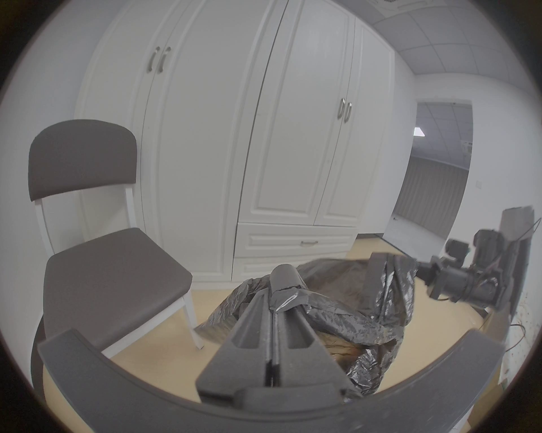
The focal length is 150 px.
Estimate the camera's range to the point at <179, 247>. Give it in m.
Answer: 0.584m.
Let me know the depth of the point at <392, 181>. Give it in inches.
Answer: 66.8in.
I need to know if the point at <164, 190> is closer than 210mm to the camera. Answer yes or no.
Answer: No.
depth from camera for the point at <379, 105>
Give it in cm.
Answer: 58.4cm.
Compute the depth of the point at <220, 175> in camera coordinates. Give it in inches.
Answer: 20.6in.
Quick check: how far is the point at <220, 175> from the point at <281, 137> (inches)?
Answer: 11.2in.
